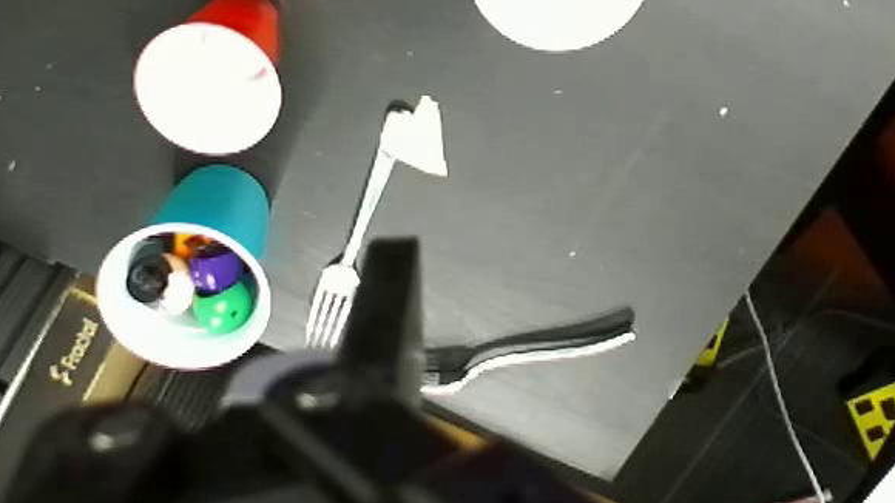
(1) If this photo were turned upside down, which would then appear higher in it: the green ball or the cup?
A) the green ball
B) the cup
Solution: A)
(2) A caption banner slides in from one edge of the photo. From which edge, top or bottom, must it come to cover the cup before the green ball?
A) bottom
B) top
Solution: B)
(3) To move the green ball farther from the frame's centre, would a right or left pan of the camera help?
A) left
B) right
Solution: B)
